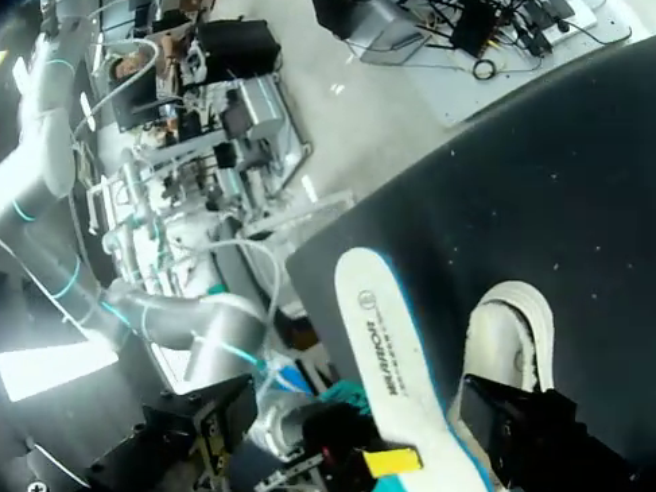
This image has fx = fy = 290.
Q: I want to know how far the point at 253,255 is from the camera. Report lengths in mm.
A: Somewhere near 1333 millimeters.
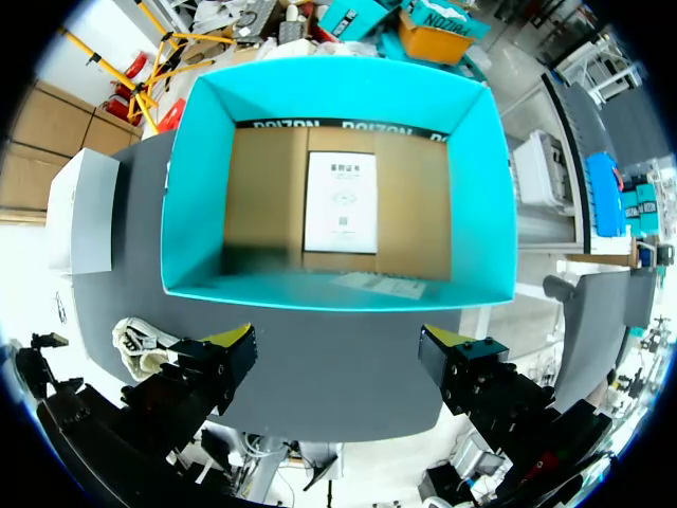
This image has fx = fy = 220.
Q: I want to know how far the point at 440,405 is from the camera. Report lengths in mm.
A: Somewhere near 356 millimeters.
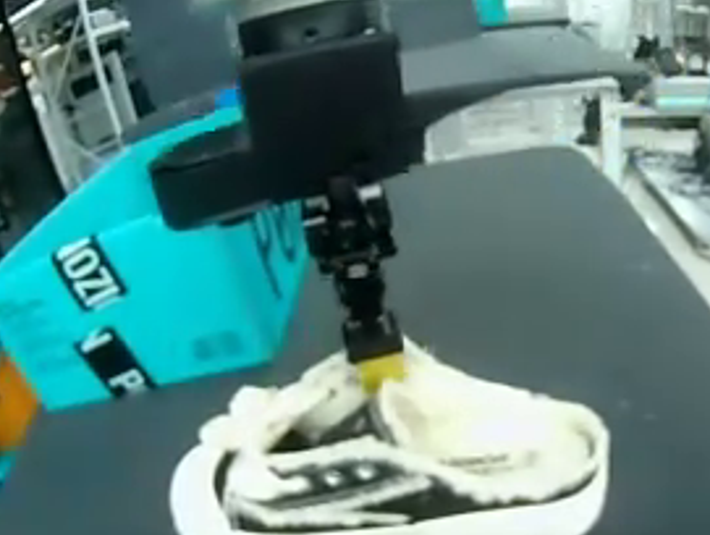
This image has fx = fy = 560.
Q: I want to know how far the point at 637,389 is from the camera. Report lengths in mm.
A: Somewhere near 334 millimeters.
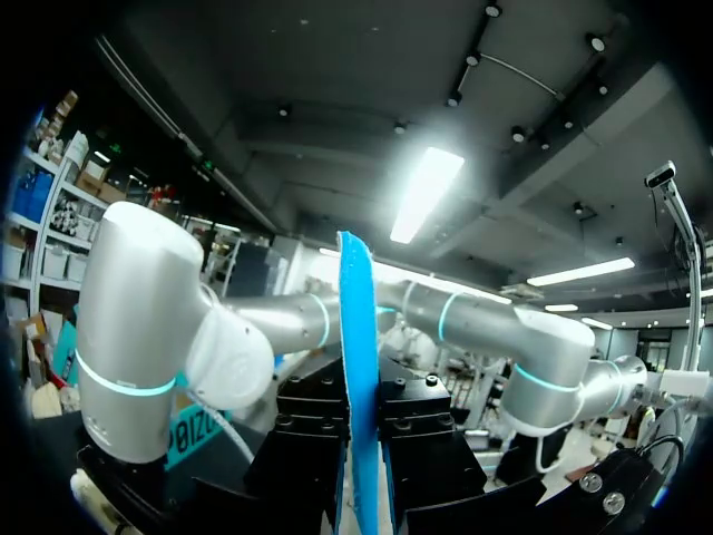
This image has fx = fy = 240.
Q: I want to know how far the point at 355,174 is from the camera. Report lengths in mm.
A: Somewhere near 3779 millimeters.
